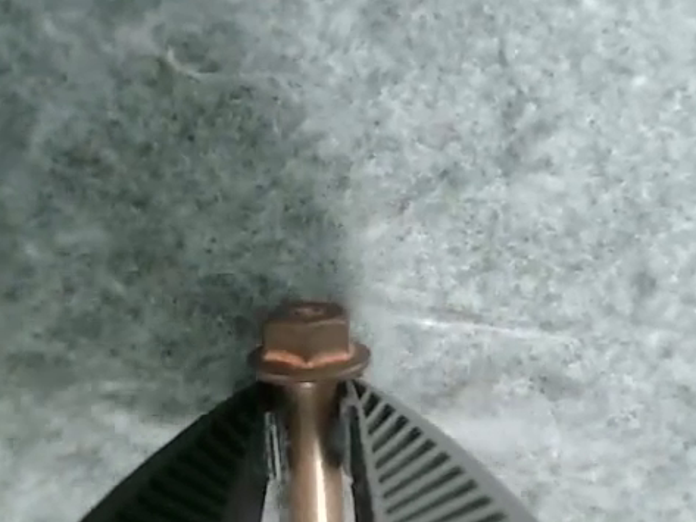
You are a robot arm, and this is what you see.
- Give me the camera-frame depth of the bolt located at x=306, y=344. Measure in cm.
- The bolt located at x=306, y=344 sits about 11.3 cm away.
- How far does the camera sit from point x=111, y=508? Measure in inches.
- Around 3.5 in.
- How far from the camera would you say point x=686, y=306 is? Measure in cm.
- It's about 14.6 cm away.
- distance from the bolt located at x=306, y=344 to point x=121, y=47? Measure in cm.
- That's roughly 5.7 cm.
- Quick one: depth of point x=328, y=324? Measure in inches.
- Close to 4.5 in.
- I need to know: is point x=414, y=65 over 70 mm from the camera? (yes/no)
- yes
